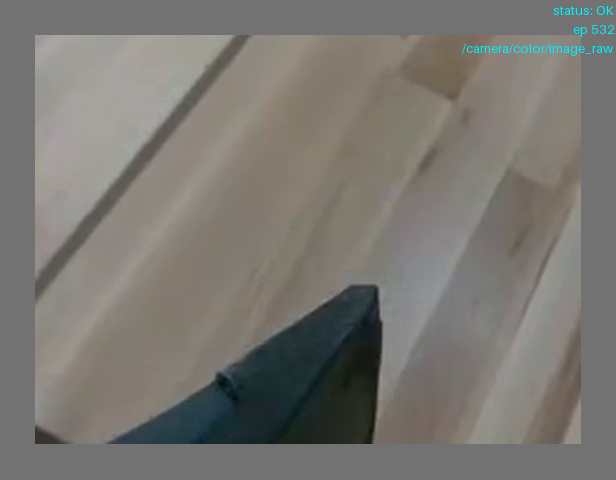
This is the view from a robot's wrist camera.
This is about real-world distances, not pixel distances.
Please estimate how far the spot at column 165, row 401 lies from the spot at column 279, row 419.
That's roughly 30.5 centimetres.
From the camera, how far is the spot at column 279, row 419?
Approximately 7.0 centimetres.
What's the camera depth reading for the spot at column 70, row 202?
That's 23.5 centimetres.
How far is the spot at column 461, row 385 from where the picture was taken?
Looks like 37.1 centimetres.
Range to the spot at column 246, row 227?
I'd say 39.2 centimetres.
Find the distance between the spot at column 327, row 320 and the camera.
Close to 9.5 centimetres.
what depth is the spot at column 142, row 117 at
About 24.4 centimetres.
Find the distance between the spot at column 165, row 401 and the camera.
36.3 centimetres.
